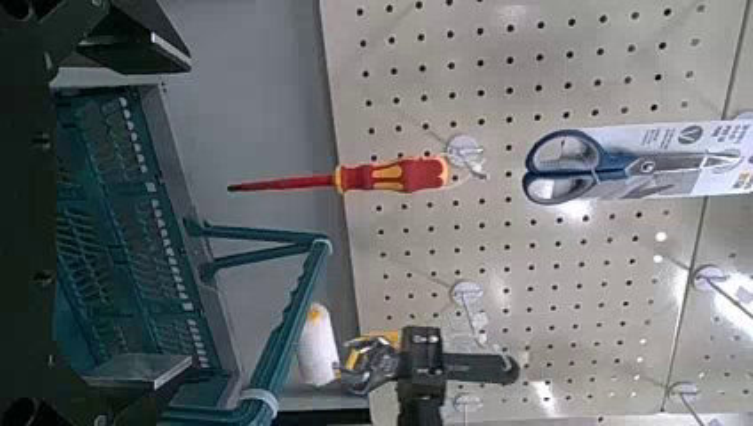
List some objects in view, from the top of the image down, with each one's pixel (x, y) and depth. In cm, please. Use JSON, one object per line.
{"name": "metal pegboard hook", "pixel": [464, 151], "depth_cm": 41.2}
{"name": "blue scissors", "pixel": [563, 165], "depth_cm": 32.3}
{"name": "red yellow screwdriver", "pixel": [405, 174], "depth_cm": 33.4}
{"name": "metal pegboard hook", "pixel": [705, 279], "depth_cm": 44.8}
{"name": "metal pegboard hook", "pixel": [466, 293], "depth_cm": 46.9}
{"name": "beige pegboard", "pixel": [586, 297], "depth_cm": 46.5}
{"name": "white paint roller", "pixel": [318, 355], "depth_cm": 38.6}
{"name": "metal pegboard hook", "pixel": [686, 393], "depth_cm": 50.7}
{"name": "metal pegboard hook", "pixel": [466, 403], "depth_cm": 52.5}

